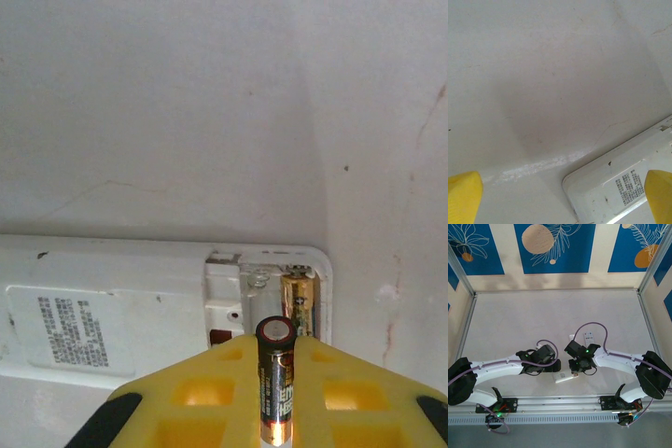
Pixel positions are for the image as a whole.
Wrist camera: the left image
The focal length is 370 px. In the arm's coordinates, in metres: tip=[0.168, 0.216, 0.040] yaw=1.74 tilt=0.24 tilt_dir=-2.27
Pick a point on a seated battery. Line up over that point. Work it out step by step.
Seated battery: at (299, 303)
Going straight down, the gripper lands at: (278, 354)
Error right in the picture ~ 0.004 m
Error up in the picture ~ 0.006 m
Picture right, in the arm's axes = (cos(yaw), sin(yaw)) = (cos(1.74), sin(1.74)) = (-0.168, 0.986)
Picture up, in the arm's axes = (-sin(yaw), cos(yaw)) = (-0.986, -0.168)
Move = error right * picture right + error up * picture up = 0.004 * (-0.168, 0.986) + 0.006 * (-0.986, -0.168) = (-0.007, 0.003) m
Target = tip + move = (0.168, 0.216) + (-0.007, 0.003) = (0.161, 0.219) m
Distance to move = sqrt((-0.007)**2 + 0.003**2) = 0.008 m
Lined up before the move (within 0.02 m)? 0.008 < 0.02, so yes
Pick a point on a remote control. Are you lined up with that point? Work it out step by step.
Remote control: at (117, 308)
Going straight down, the gripper lands at: (278, 354)
Error right in the picture ~ -0.051 m
Error up in the picture ~ 0.003 m
Picture right, in the arm's axes = (cos(yaw), sin(yaw)) = (cos(1.74), sin(1.74)) = (-0.168, 0.986)
Picture up, in the arm's axes = (-sin(yaw), cos(yaw)) = (-0.986, -0.168)
Move = error right * picture right + error up * picture up = -0.051 * (-0.168, 0.986) + 0.003 * (-0.986, -0.168) = (0.006, -0.051) m
Target = tip + move = (0.168, 0.216) + (0.006, -0.051) = (0.174, 0.165) m
Distance to move = sqrt(0.006**2 + (-0.051)**2) = 0.051 m
Lined up (within 0.02 m)? 0.051 >= 0.02, so no
